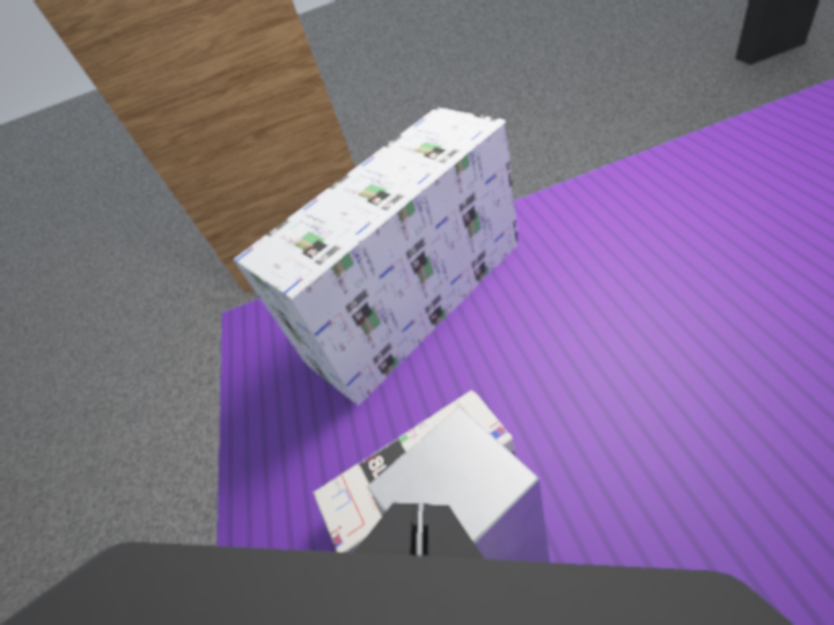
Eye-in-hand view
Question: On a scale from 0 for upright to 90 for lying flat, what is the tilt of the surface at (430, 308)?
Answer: About 0°

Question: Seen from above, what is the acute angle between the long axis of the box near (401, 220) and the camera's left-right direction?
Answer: About 47°

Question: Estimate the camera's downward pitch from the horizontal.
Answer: About 46°

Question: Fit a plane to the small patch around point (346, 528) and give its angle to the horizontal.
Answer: About 0°

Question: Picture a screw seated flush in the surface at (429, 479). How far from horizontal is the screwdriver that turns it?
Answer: About 90°

